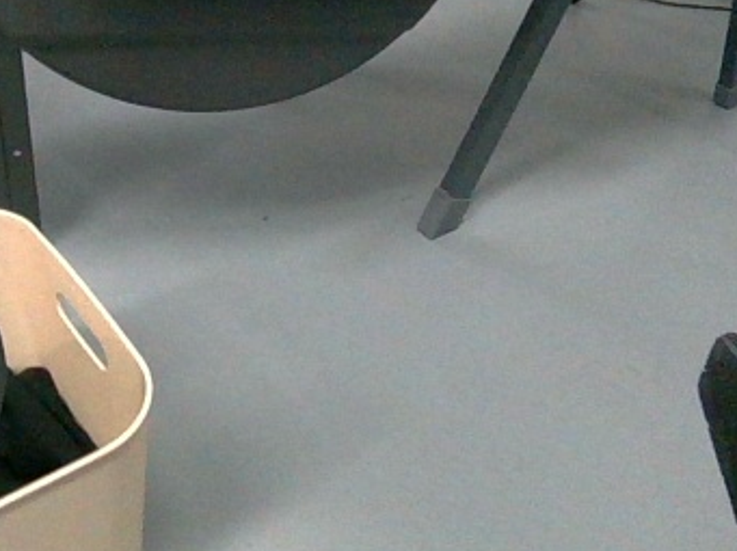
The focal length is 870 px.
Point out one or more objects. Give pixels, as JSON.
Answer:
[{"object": "slot handle", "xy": [83, 331]}]

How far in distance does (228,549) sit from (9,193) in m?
0.422

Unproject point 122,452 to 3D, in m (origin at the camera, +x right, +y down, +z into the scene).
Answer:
(-0.130, 0.093, 0.452)

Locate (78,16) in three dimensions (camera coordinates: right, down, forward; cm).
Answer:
(-25.4, -22.8, 72.0)

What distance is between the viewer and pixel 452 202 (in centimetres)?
108.7

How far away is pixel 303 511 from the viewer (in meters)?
0.746

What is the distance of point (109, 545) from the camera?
50.6cm

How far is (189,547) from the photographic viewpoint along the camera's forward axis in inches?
27.45

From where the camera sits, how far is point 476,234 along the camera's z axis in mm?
1152

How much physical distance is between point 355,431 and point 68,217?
1.580ft

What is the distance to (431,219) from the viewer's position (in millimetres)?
1118

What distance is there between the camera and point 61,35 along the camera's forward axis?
72.8 cm

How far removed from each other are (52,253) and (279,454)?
32.1cm

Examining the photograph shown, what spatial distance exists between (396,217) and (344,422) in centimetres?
39.0

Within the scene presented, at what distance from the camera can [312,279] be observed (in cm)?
102.7
